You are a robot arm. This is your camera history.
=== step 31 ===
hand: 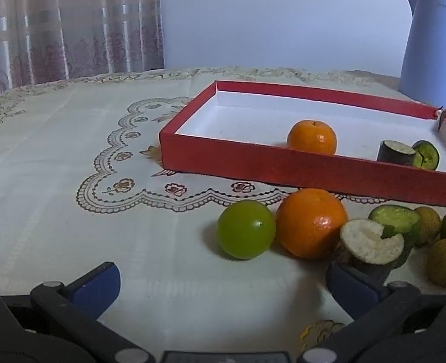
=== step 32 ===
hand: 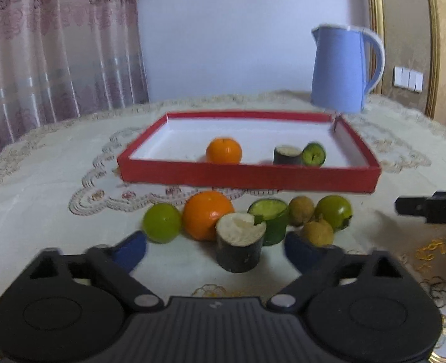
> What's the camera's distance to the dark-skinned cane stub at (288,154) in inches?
9.9 inches
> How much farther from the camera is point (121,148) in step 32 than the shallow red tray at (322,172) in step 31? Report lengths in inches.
5.3 inches
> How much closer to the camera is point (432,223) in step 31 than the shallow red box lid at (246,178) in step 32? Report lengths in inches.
2.7 inches
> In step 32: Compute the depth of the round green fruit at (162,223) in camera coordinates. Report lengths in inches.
7.1 inches
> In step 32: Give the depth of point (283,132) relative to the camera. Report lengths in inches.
15.2 inches
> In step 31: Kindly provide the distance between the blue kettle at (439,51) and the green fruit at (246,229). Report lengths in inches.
21.5 inches
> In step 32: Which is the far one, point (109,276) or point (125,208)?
point (125,208)
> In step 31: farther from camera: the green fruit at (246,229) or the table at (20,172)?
the table
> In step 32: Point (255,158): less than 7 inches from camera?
nope
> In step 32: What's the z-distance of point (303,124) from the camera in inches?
15.2 inches
